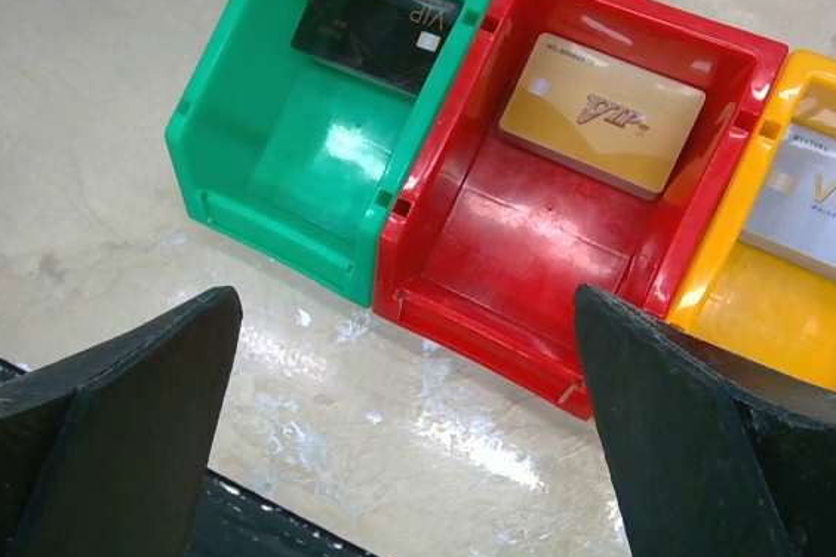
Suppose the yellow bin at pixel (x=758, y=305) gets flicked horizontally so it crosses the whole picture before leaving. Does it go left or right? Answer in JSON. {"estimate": "left"}
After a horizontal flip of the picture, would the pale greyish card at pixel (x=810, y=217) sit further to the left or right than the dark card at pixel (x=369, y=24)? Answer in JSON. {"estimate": "left"}
